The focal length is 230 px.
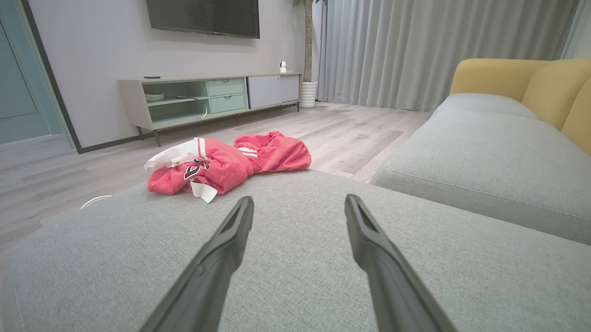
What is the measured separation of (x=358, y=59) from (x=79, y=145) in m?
3.592

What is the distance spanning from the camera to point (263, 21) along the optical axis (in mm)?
2726

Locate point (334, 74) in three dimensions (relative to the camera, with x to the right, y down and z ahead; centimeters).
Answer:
(65.8, -185.7, 380.4)

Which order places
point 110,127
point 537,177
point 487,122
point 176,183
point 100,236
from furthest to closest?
1. point 110,127
2. point 487,122
3. point 537,177
4. point 176,183
5. point 100,236

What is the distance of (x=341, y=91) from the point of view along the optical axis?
3844mm

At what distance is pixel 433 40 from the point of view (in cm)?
288.7

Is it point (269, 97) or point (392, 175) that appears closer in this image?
point (392, 175)

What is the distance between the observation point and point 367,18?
322.7 centimetres

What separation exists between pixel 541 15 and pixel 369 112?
204.8 cm

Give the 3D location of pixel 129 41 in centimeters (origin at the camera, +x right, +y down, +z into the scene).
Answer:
(-132.2, -114.5, 175.7)

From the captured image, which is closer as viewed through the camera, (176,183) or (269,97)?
(176,183)

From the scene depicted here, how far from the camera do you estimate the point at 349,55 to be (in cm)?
355.3

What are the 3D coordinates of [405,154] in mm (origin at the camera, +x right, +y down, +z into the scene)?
(314, -87, 648)

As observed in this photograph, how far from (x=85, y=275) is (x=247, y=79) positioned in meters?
2.391

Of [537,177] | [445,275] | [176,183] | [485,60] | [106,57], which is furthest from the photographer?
[485,60]

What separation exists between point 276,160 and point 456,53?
3525 millimetres

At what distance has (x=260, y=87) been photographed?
2478 millimetres

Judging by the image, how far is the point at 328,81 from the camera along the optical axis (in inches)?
154.29

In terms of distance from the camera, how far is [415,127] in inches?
92.60

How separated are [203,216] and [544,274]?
1.331 ft

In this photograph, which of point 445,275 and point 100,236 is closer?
point 445,275

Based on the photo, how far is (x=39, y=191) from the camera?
118.7 centimetres

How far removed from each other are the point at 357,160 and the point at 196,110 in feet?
5.129
